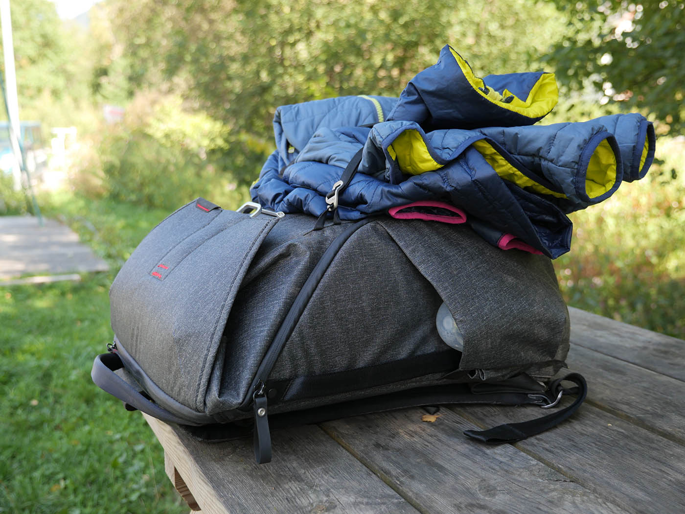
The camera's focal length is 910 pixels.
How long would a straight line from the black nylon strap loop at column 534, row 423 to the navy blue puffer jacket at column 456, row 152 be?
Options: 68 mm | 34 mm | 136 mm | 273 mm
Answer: 273 mm
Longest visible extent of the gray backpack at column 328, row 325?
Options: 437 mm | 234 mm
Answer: 437 mm
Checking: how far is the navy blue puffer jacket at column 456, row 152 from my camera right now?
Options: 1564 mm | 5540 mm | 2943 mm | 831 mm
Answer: 831 mm
